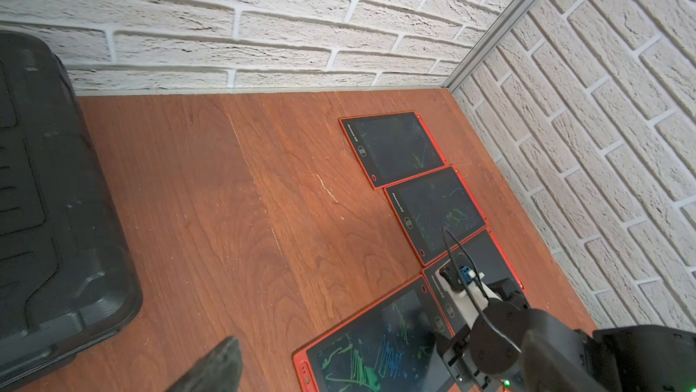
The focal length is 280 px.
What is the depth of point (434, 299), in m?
0.442
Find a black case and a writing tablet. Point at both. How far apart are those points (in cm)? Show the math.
Black case: pixel (61, 283), depth ≈ 20.3 cm
Writing tablet: pixel (397, 151), depth ≈ 55.6 cm
Gap in the image plane ≈ 28.4 cm
Depth gap = 55.6 − 20.3 = 35.3 cm
Total distance = √(gap in the image plane² + depth gap²) = √(28.4² + 35.3²) = 45.3 cm
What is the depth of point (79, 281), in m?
0.208
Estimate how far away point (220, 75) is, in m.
0.432
